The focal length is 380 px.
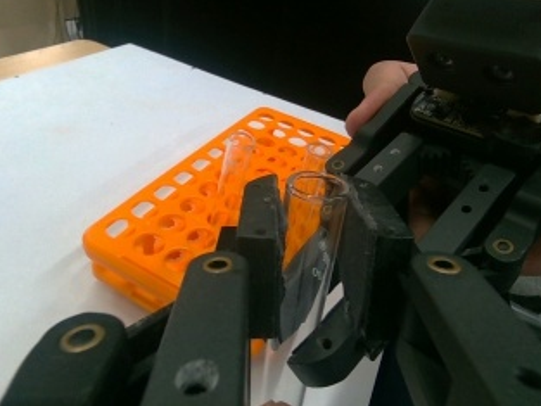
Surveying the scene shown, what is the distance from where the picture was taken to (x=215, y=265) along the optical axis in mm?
75

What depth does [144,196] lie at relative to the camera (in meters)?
0.26

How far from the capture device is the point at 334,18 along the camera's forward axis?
1017 mm

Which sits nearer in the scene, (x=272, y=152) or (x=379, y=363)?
(x=379, y=363)

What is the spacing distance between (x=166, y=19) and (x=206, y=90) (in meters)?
0.99

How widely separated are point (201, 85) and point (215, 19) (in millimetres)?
828

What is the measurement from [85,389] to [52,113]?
1.435 feet

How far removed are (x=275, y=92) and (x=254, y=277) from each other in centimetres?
120.5

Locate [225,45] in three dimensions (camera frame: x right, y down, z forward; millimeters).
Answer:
(-150, -525, 1247)

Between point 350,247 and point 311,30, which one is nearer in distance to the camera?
point 350,247

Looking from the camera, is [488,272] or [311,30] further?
[311,30]

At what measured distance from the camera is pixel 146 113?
441 millimetres

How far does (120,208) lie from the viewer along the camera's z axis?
0.25 metres

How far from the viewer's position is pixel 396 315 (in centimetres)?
8.2

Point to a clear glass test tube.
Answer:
(318, 197)

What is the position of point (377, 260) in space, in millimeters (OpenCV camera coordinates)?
(22, 12, 78)

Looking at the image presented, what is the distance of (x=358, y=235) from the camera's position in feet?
0.28

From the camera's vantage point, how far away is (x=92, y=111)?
42.5cm
